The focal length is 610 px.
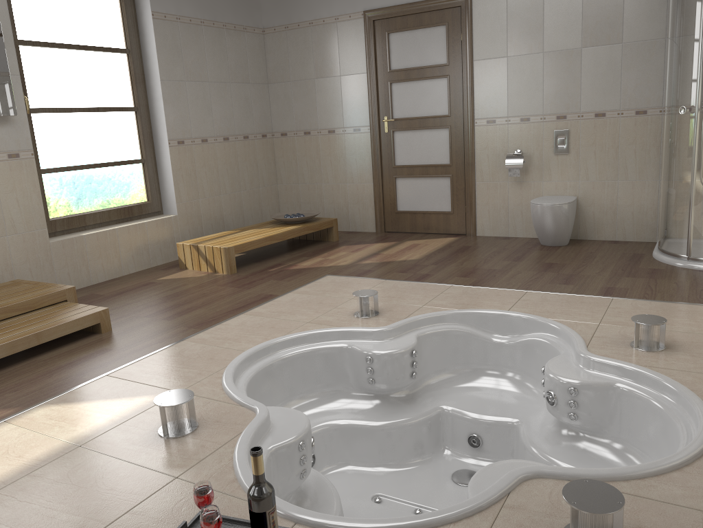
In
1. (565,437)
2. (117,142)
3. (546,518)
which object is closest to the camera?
(546,518)

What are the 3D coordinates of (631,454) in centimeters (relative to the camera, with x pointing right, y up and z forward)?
(118, -80, 256)

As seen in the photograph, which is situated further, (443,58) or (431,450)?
(443,58)

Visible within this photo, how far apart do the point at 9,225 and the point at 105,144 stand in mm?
1158

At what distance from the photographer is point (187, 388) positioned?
2713 mm

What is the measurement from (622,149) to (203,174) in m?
3.69

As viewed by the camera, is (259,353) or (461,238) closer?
(259,353)

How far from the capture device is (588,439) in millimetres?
2712

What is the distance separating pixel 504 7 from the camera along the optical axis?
16.9 ft

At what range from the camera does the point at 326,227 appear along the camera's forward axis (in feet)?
19.0

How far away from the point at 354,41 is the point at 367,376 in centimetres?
386

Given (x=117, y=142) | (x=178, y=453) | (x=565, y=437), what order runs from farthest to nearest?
(x=117, y=142) > (x=565, y=437) > (x=178, y=453)

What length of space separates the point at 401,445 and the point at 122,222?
3.32m

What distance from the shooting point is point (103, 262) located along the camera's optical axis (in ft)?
16.0

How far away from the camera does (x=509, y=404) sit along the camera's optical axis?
3207mm

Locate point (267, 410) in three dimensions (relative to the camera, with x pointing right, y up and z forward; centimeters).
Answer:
(-33, -58, 241)

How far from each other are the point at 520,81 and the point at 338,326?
3.03m

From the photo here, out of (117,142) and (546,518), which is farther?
(117,142)

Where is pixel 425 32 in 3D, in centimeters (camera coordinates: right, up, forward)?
(67, 211, 557)

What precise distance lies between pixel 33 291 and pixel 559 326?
310 cm

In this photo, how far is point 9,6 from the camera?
168 inches

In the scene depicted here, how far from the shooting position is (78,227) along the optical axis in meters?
4.87

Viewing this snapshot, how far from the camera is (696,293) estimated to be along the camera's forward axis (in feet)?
11.7
